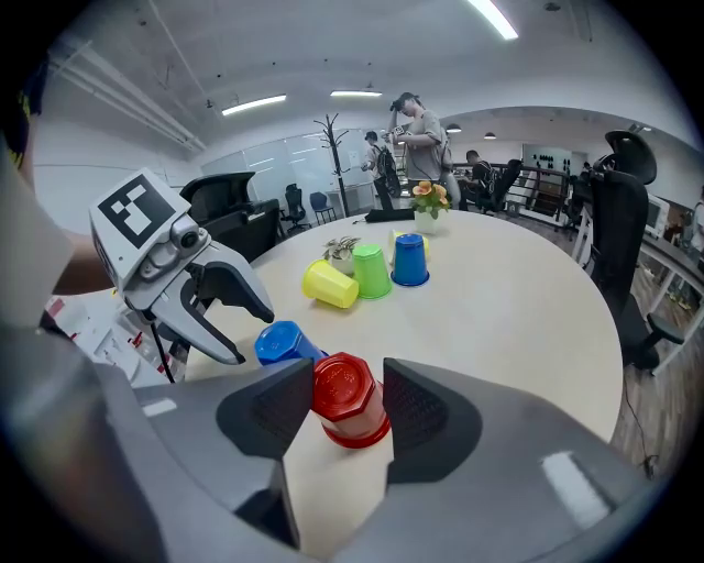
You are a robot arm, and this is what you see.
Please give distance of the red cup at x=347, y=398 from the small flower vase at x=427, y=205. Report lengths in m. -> approx. 0.455m
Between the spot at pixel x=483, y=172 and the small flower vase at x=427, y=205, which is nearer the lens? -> the small flower vase at x=427, y=205
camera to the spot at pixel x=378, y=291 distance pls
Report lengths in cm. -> approx. 27.5cm
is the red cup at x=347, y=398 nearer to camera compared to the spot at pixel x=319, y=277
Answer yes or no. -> yes
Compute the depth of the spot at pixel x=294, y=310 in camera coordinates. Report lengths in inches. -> approx. 11.7in
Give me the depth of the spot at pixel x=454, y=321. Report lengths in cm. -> approx. 20.4cm
